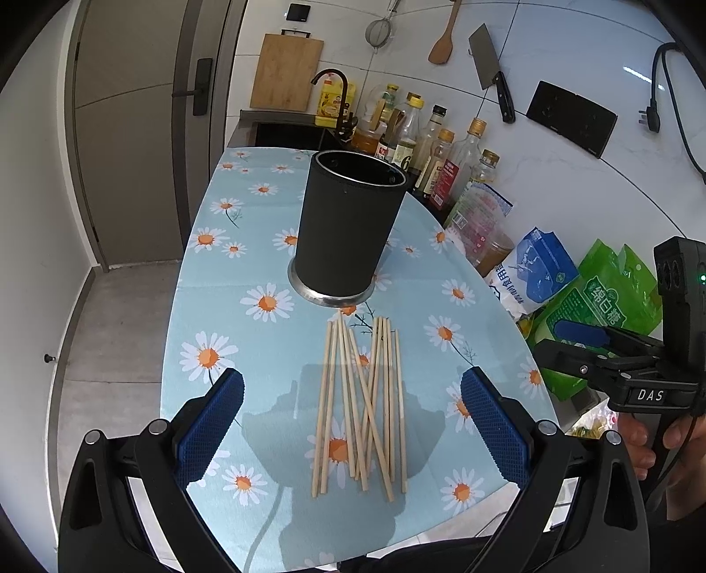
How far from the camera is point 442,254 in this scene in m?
0.489

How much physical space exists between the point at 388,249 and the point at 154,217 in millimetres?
1397

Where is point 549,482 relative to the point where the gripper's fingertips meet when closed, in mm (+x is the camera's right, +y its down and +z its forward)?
(49, 12, -88)

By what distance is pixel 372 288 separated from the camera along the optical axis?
37.2 centimetres

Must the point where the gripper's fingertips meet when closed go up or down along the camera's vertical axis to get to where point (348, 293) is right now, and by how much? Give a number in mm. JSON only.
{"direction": "up", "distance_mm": 37}

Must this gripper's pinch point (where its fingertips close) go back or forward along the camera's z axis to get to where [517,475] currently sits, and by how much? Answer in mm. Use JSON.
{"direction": "back", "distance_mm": 73}

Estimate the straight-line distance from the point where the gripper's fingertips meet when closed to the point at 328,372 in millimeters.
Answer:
151

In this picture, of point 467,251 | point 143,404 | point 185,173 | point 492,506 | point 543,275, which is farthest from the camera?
point 185,173

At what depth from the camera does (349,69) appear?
91.0 centimetres

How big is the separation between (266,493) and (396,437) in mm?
132

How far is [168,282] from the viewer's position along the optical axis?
4.338 feet

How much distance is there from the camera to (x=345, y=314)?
13.08 inches

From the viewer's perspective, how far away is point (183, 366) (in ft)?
0.748

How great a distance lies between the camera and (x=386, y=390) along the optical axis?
0.884ft

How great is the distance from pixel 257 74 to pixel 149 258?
1.216 metres

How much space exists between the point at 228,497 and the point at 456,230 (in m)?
0.502

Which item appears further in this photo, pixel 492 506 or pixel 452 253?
pixel 452 253

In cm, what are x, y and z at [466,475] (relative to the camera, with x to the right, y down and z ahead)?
(11.4, 18.5, 21.7)

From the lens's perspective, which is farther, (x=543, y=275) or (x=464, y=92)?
(x=464, y=92)

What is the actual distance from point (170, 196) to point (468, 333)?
1.461 meters

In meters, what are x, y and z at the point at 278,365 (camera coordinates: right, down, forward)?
(-0.077, 0.072, 0.262)

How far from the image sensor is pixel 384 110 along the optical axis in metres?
0.642

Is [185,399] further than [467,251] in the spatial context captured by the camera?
No

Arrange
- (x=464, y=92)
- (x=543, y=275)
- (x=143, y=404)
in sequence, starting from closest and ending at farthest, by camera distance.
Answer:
(x=543, y=275), (x=464, y=92), (x=143, y=404)

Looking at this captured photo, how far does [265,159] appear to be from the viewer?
0.625 meters

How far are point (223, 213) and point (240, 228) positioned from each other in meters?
0.060

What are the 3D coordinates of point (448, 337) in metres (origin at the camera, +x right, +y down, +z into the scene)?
(0.126, 0.057, 0.347)
